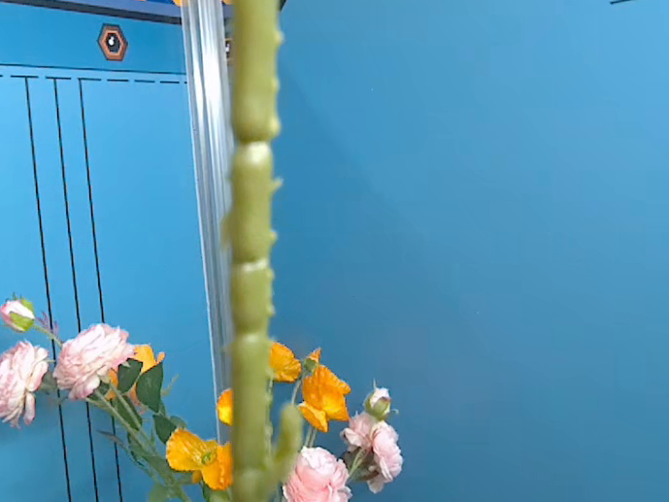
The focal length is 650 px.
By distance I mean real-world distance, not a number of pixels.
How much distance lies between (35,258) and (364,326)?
405 mm

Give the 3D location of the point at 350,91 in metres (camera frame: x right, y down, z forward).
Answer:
(0.014, -0.184, 0.797)

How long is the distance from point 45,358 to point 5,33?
0.34 metres

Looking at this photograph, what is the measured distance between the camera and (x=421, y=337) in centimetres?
79.5

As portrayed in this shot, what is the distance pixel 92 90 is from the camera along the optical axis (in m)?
0.76

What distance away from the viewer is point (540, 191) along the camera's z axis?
0.69 meters

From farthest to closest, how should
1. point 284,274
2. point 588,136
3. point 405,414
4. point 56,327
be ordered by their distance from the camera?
point 284,274, point 405,414, point 56,327, point 588,136

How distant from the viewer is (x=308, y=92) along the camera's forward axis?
2.723ft

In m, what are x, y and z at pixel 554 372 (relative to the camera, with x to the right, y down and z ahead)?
(0.221, 0.115, 0.717)

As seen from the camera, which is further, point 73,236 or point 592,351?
point 73,236

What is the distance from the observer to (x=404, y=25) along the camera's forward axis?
74.7cm

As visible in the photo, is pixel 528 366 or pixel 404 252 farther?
pixel 404 252

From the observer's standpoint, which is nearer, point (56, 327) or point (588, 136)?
point (588, 136)

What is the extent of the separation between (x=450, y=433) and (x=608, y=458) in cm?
16.6

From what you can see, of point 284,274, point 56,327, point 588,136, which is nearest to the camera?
point 588,136

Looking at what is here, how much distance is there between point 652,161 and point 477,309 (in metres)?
0.22

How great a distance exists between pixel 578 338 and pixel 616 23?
0.29 metres

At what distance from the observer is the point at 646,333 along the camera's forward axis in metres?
0.67

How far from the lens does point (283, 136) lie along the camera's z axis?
86.2 cm

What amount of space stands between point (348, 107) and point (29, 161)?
381 mm

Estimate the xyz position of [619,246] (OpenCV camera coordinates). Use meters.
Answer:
(0.266, -0.007, 0.665)

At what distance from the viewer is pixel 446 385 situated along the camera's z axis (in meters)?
0.79

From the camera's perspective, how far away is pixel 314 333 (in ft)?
2.90
